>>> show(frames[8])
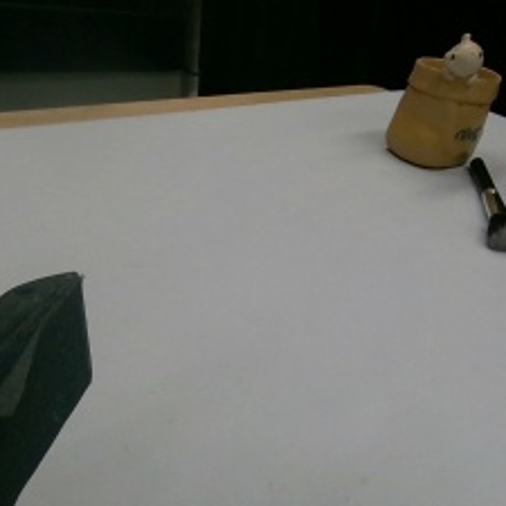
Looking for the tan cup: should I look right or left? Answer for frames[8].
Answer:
right
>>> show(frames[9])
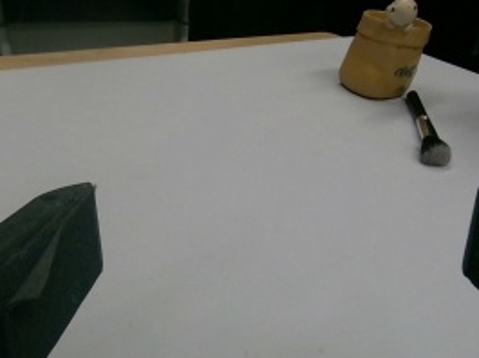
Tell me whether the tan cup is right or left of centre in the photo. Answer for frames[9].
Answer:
right
